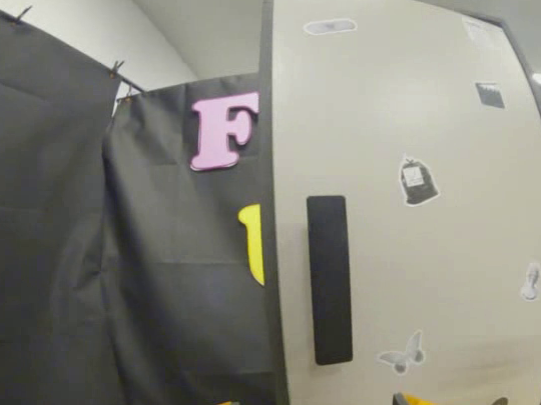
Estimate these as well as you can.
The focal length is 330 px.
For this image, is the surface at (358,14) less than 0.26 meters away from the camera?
No
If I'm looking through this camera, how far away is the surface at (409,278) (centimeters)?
30.6 centimeters
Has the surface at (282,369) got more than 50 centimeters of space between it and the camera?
No
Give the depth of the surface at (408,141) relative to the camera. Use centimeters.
33.6 centimeters
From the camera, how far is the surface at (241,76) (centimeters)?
119.4 centimeters
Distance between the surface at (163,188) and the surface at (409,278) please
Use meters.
0.921 meters
